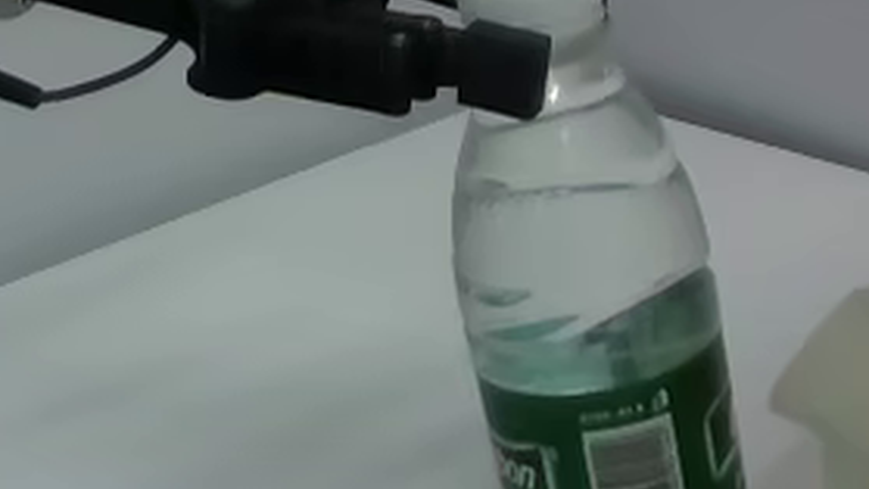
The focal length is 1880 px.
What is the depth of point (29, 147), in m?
0.897
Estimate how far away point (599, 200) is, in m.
0.425
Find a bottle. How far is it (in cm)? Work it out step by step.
Position in the image: (605, 387)
Opposite edges: (466, 330), (714, 285)
Span in the image = √((714 − 466)² + (330 − 285)²) = 252 px
Real span ≈ 5.8 cm
Distance from the camera = focal length × real span ÷ span in the image = 1880 × 5.8 ÷ 252 = 43.3 cm
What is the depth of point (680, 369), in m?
0.432
